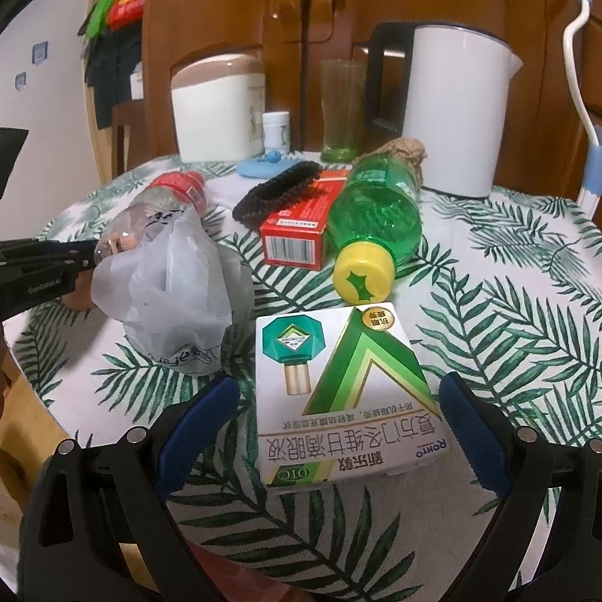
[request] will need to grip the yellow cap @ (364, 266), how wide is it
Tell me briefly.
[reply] Best guess: 2.9 cm.
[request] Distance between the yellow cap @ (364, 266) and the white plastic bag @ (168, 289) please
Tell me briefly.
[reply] Approximately 8.1 cm.
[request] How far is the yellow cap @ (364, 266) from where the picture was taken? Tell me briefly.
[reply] Somewhere near 12.5 cm.
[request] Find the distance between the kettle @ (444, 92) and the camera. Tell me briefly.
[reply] Looks like 23.2 cm.
